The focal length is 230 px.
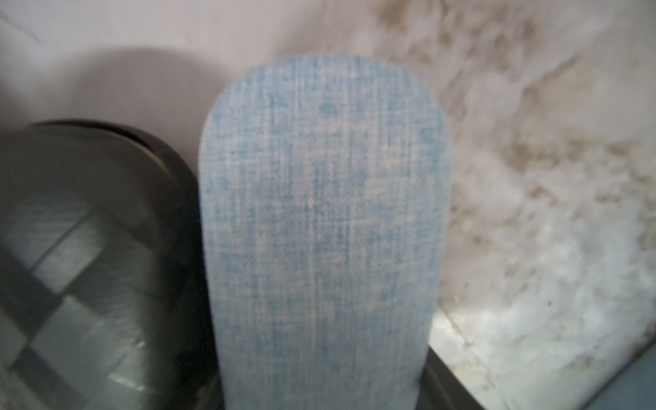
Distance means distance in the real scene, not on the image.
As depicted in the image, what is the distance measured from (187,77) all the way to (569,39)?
0.386 feet

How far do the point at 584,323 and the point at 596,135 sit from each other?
7.9cm

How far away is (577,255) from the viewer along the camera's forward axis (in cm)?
9.2

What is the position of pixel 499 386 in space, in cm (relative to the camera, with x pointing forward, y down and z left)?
(11.5, 8.5, -8.8)

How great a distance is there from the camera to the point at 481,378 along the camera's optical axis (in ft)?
0.37

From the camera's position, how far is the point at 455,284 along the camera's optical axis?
96mm

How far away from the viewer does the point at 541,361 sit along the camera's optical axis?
11.0 cm

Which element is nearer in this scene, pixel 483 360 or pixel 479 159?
pixel 479 159

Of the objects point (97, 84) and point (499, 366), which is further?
point (499, 366)

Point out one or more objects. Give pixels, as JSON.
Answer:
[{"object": "blue case", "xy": [319, 212]}]

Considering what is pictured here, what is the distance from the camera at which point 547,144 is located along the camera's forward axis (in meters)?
0.08

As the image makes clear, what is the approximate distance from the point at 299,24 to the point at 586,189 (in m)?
0.11

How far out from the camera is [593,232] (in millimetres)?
89

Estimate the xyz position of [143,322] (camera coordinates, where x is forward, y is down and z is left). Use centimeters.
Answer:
(5.4, 2.6, 4.3)

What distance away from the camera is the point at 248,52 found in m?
0.07

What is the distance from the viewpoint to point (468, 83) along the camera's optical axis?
73 millimetres

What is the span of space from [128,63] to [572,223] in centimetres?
16.4
